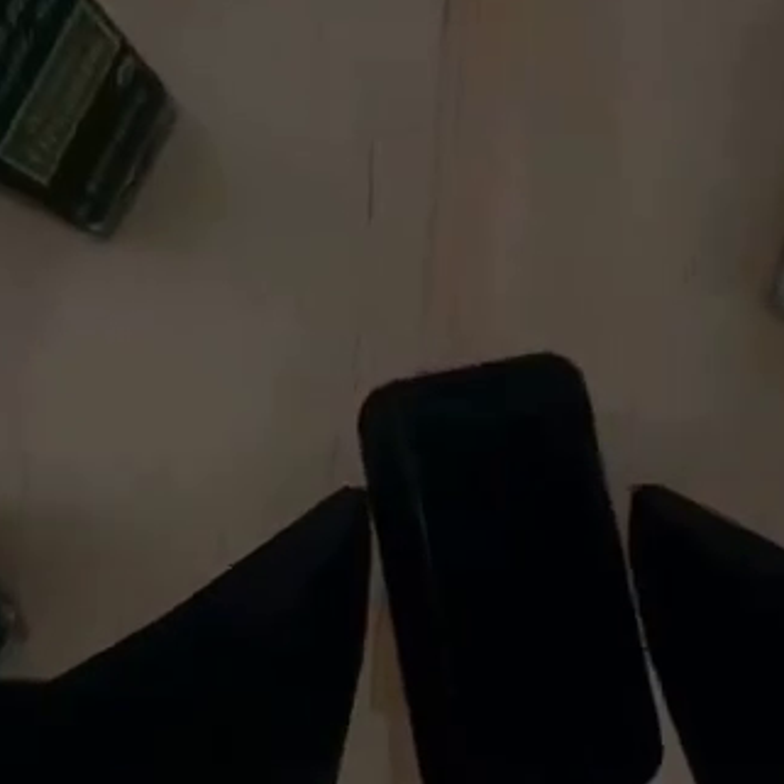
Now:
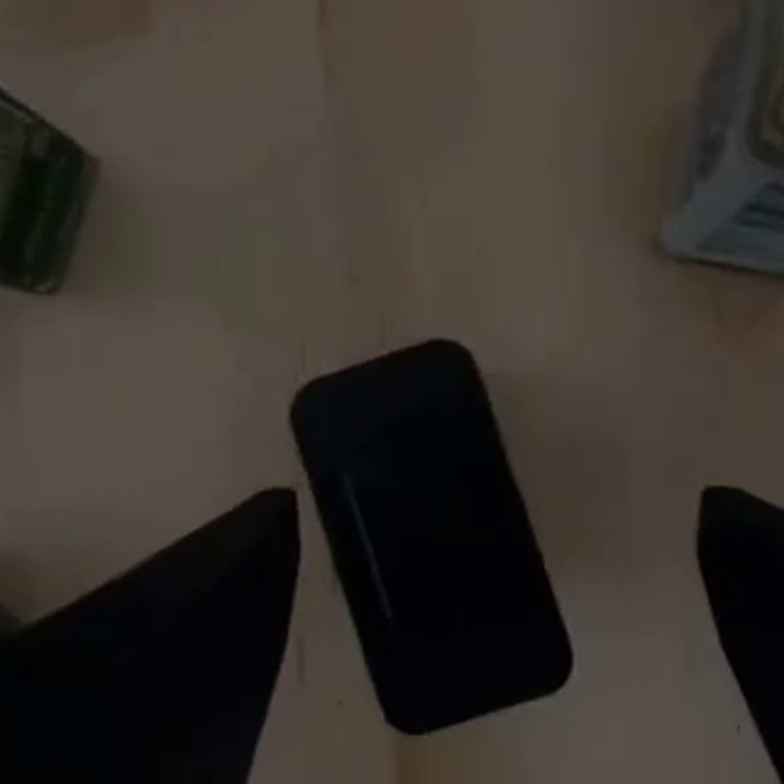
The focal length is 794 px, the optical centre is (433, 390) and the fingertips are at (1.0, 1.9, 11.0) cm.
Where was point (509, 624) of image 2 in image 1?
[592, 702]
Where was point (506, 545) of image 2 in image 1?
[602, 607]
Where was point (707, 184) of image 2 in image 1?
out of view
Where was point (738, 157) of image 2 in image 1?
out of view
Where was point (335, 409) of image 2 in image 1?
[416, 412]
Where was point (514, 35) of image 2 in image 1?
[654, 52]
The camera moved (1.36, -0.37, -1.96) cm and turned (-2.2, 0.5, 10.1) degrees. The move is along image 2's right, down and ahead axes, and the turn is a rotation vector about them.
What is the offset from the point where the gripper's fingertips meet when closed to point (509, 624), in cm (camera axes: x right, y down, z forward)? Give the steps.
In image 1: (592, 702)
Lens distortion: small
Without the rotation = (592, 702) rotated by (2.2, -0.5, -10.1) degrees = (632, 635)
Disparity in x = 632 - 509 = 123 px
Pixels from centre = 632 - 433 = 199 px
Depth = (focal length * move right - pixels from centre * move ahead) / disparity = (794 * 1.36 - 199 * (-1.96)) / 123 = (1079.84 - (-390.04)) / 123 = 1469.88 / 123 = 12.0 cm
Right of the camera = (x - centre x) * depth / focal length = (509 - 433) * 12.0 / 794 = 1.1 cm
Down from the camera = (y - centre y) * depth / focal length = (624 - 390) * 12.0 / 794 = 3.5 cm
Offset = (right, down, depth) - fingertips = (1.1, 3.5, 12.0) - (1.0, 1.9, 11.0) = (0.1, 1.6, 1.0) cm
Between the fingers? no
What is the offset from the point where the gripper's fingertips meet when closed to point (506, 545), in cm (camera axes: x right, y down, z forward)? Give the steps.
In image 1: (602, 607)
Lens distortion: small
Without the rotation = (602, 607) rotated by (2.2, -0.5, -10.1) degrees = (626, 542)
Disparity in x = 626 - 506 = 120 px
Pixels from centre = 626 - 433 = 193 px
Depth = (focal length * move right - pixels from centre * move ahead) / disparity = (794 * 1.36 - 193 * (-1.96)) / 120 = (1079.84 - (-378.28)) / 120 = 1458.12 / 120 = 12.2 cm
Right of the camera = (x - centre x) * depth / focal length = (506 - 433) * 12.2 / 794 = 1.1 cm
Down from the camera = (y - centre y) * depth / focal length = (545 - 390) * 12.2 / 794 = 2.4 cm
Offset = (right, down, depth) - fingertips = (1.1, 2.4, 12.2) - (1.0, 1.9, 11.0) = (0.1, 0.5, 1.2) cm
Between the fingers? maybe
